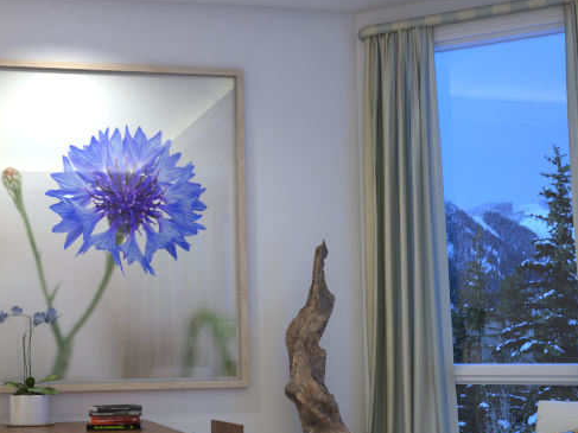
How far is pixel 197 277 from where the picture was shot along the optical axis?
15.5 feet

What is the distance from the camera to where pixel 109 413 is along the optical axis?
3998mm

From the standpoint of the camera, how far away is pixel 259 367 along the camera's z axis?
4.79 meters

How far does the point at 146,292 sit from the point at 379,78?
58.6 inches

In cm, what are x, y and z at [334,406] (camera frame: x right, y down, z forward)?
(19, 83, 459)

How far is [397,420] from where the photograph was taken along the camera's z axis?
4.82 meters

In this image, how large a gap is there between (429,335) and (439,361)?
5.4 inches

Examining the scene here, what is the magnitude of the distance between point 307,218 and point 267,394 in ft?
2.75

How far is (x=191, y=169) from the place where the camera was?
188 inches

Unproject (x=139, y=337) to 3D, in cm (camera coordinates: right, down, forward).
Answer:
(-66, 54, 462)

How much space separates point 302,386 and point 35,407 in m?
1.16

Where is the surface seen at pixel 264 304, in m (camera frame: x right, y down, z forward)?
(-0.12, 0.40, 4.83)

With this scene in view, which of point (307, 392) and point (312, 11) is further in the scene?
point (312, 11)

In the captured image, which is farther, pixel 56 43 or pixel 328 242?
pixel 328 242

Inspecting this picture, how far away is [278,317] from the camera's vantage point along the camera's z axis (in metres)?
4.85

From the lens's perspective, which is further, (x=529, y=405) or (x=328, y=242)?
(x=328, y=242)

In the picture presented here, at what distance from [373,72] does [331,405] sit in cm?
157

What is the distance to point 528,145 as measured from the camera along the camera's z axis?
15.9 feet

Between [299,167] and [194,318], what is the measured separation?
2.87 feet

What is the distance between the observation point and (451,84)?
5.01m

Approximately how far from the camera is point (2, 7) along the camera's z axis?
181 inches
